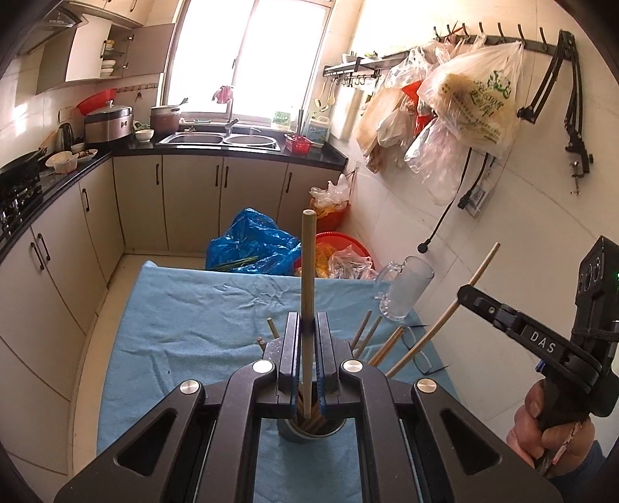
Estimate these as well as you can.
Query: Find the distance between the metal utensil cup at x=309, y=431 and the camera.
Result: Roughly 9.4 inches.
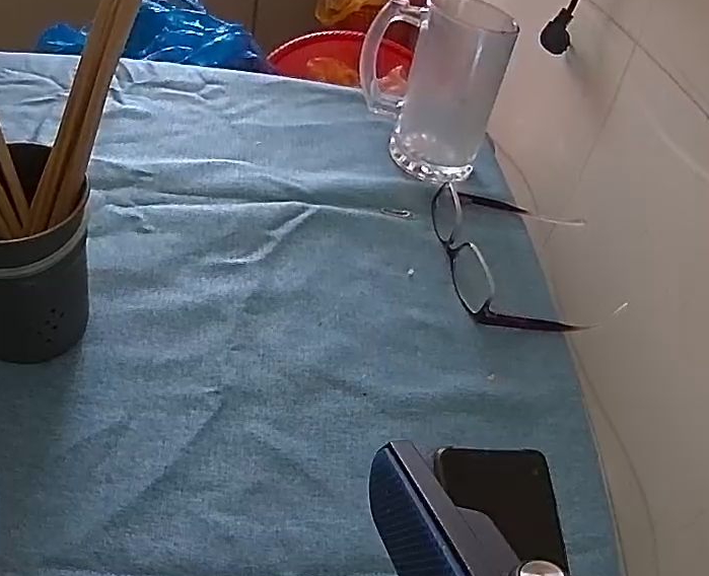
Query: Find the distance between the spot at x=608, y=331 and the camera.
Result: Roughly 22.9 inches.
